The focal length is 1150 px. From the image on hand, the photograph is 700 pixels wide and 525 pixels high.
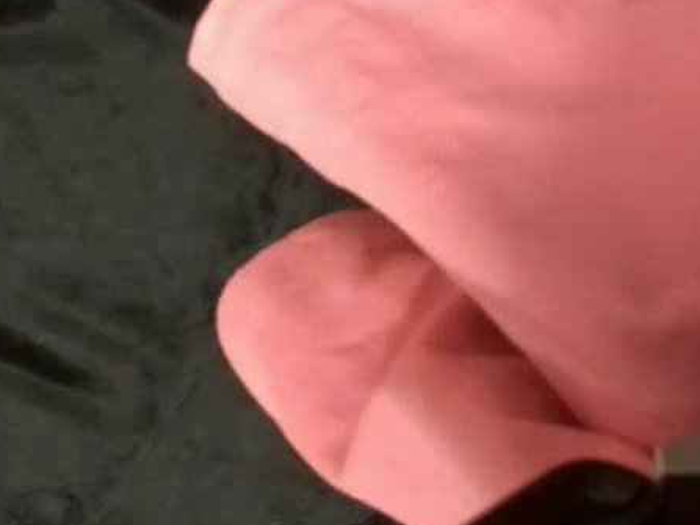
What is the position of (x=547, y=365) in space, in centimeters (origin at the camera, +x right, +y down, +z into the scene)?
(2.9, 1.5, 16.9)

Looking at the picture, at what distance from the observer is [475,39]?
0.179 metres

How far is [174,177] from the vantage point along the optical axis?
44.9cm

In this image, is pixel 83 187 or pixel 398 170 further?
pixel 83 187

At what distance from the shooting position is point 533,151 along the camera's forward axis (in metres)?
0.174

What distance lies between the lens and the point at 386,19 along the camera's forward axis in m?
0.181

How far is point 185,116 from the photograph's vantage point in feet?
1.444

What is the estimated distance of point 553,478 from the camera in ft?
0.392

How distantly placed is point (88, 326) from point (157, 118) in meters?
0.088

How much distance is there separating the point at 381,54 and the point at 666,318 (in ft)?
0.198

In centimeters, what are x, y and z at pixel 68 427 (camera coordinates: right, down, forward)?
(-10.8, 6.5, 48.6)

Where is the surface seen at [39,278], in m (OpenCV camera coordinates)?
(-0.113, 0.006, 0.464)

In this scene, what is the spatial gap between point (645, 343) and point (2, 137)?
0.330 m

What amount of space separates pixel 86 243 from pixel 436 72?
30.1 cm

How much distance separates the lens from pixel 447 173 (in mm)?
176

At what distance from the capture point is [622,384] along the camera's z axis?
0.539ft

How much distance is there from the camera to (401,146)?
17.8 centimetres

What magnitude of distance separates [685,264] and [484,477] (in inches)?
1.72
